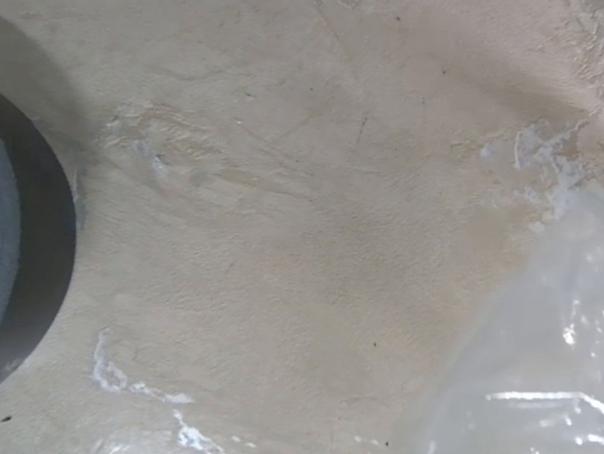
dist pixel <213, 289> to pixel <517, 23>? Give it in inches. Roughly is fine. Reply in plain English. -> The real-world distance between pixel <213, 289> and pixel <517, 23> is approximately 5 inches.
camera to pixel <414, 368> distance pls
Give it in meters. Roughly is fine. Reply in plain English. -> Along the camera's viewing axis, pixel <414, 368> is 0.17 meters out.
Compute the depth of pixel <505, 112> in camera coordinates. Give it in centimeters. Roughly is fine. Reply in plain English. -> Pixel <505, 112> sits 17 centimeters from the camera.
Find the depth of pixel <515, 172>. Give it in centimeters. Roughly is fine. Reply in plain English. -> Along the camera's viewing axis, pixel <515, 172> is 17 centimeters out.
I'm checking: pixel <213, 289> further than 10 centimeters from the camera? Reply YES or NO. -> YES
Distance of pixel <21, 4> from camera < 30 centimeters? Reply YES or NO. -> YES
